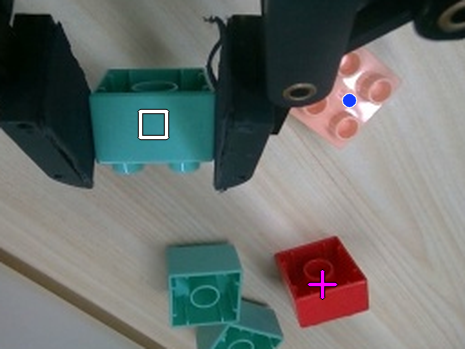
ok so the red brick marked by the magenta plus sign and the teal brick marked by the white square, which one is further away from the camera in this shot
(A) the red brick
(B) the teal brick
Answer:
A
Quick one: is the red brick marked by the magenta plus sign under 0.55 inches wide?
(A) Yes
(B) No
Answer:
B
